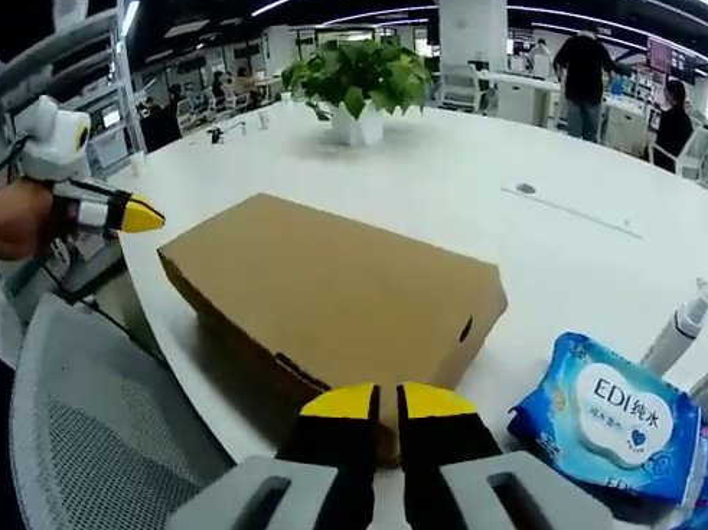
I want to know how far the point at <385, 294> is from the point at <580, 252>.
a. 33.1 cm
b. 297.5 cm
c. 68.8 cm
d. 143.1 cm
a. 33.1 cm
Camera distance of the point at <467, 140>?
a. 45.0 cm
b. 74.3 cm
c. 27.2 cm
b. 74.3 cm
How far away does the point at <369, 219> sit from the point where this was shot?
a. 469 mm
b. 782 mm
a. 469 mm
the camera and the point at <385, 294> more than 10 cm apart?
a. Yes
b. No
a. Yes
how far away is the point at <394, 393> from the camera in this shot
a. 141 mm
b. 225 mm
a. 141 mm
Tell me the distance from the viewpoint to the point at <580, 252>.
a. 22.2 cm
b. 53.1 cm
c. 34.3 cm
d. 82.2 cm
c. 34.3 cm
